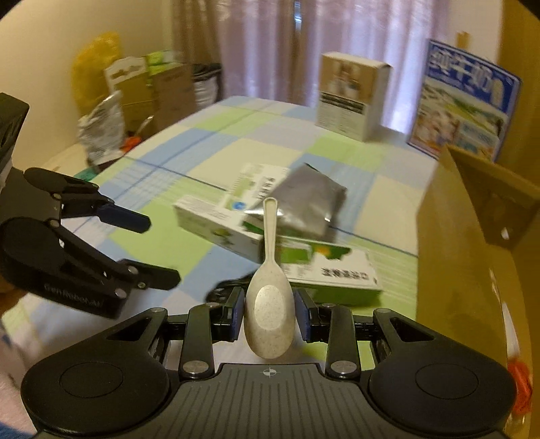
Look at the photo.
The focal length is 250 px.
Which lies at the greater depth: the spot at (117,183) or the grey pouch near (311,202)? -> the spot at (117,183)
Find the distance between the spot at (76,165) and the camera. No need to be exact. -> 41 inches
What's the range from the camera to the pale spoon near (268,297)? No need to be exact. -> 5 inches
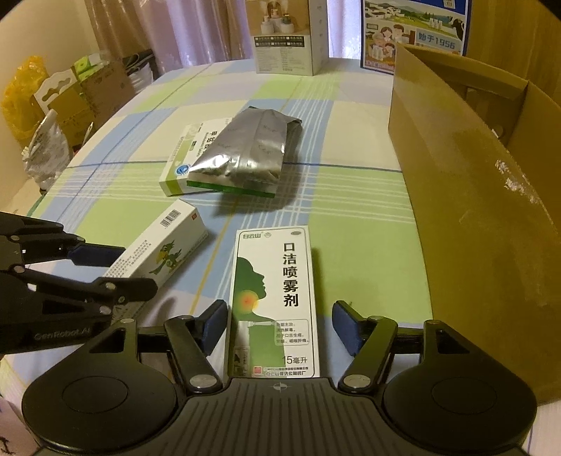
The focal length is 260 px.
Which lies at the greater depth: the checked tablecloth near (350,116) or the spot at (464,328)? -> the checked tablecloth near (350,116)
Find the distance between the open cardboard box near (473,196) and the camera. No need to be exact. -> 4 inches
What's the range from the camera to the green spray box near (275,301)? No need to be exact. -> 6 inches
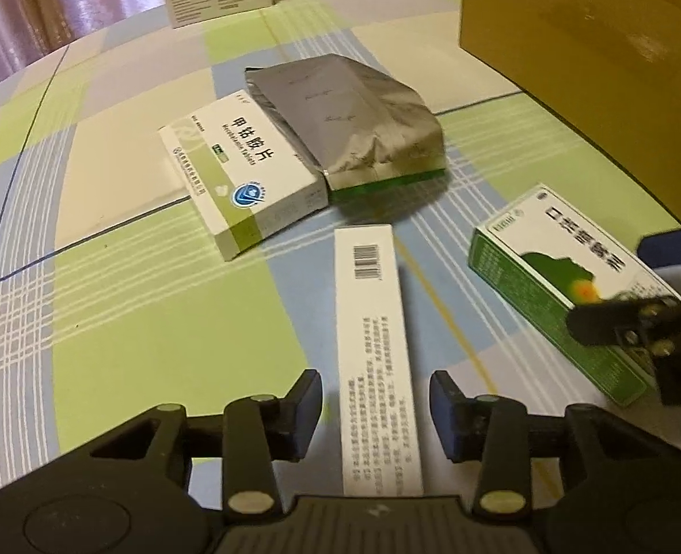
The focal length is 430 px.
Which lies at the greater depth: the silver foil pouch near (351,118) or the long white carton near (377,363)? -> the silver foil pouch
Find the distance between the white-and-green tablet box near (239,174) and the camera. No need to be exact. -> 10 inches
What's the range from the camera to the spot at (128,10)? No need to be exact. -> 43 inches
